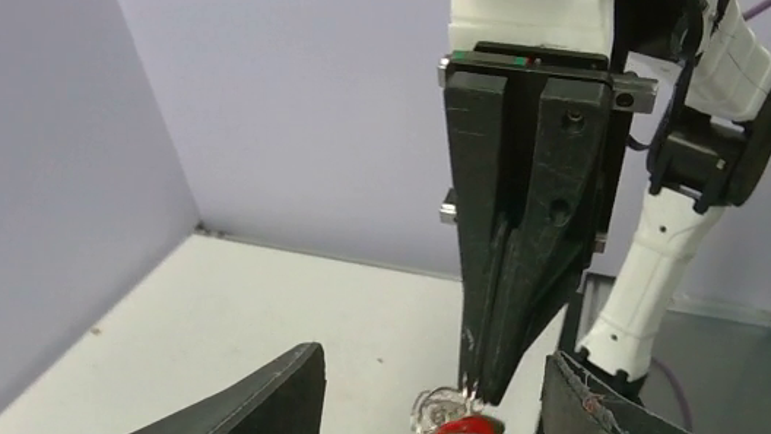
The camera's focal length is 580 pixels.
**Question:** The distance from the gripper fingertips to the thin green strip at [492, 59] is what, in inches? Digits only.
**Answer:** 4.5

